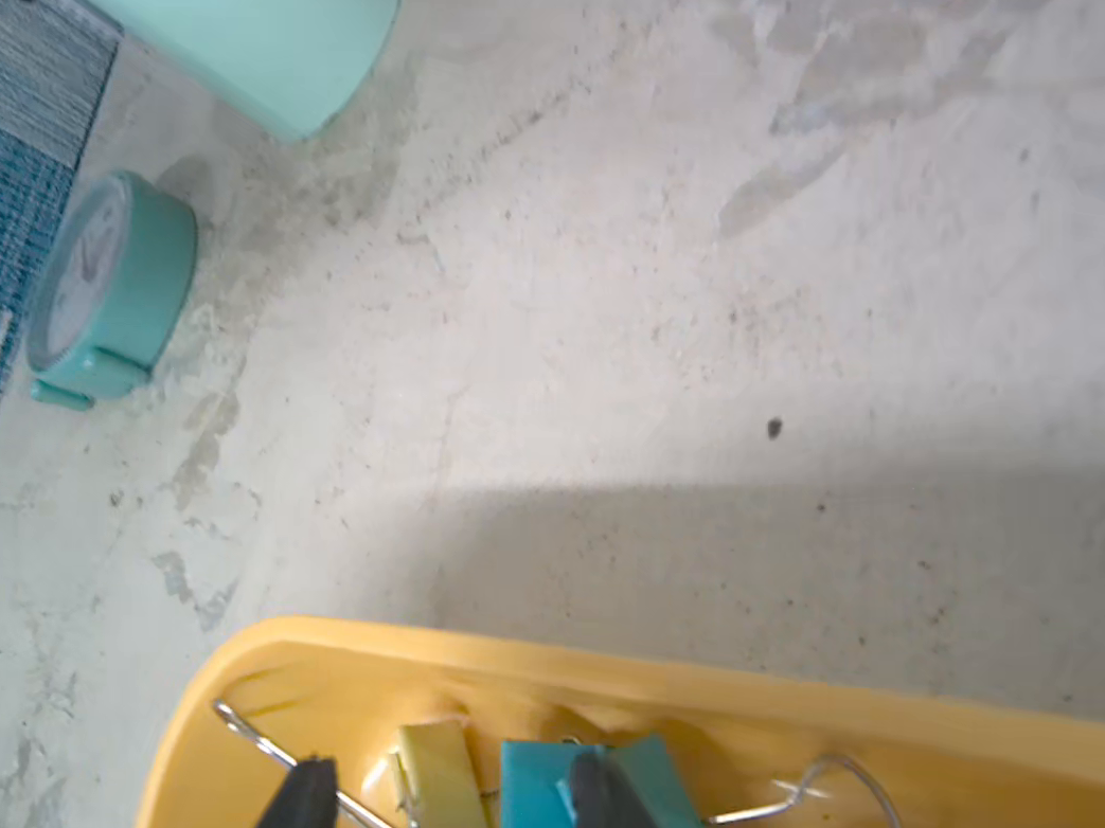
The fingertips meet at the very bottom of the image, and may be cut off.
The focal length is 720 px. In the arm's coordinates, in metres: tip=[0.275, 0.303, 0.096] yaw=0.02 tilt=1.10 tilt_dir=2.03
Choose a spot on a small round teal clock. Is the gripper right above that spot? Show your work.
Small round teal clock: pixel (106, 303)
Where the gripper would land: (706, 806)
Error right in the picture ≈ -0.273 m
Error up in the picture ≈ 0.214 m
Picture right, in the arm's axes = (cos(yaw), sin(yaw)) = (cos(0.02), sin(0.02)) = (1.000, 0.020)
Picture up, in the arm's axes = (-sin(yaw), cos(yaw)) = (-0.020, 1.000)
Move = error right × picture right + error up × picture up = -0.273 × (1.000, 0.020) + 0.214 × (-0.020, 1.000) = (-0.277, 0.209) m
Target = tip + move = (0.275, 0.303) + (-0.277, 0.209) = (-0.002, 0.512) m
Length of the move = √((-0.277)² + 0.209²) = 0.347 m
Lined up (within 0.02 m)? 0.347 ≥ 0.02, so no
